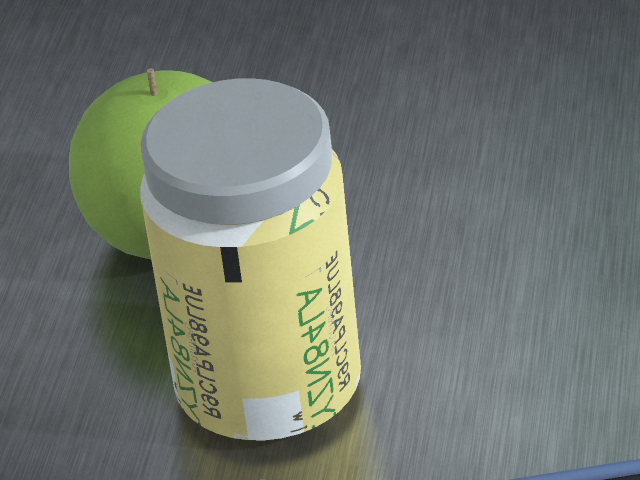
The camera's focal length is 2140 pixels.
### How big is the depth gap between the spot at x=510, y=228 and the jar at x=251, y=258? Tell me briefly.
By about 5.2 inches.

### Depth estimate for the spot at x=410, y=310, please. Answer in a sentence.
It's about 29.7 inches away.

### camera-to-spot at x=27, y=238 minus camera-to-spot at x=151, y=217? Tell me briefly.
Roughly 5.5 inches farther from the camera.

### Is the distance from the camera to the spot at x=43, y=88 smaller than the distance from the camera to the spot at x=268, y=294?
No.

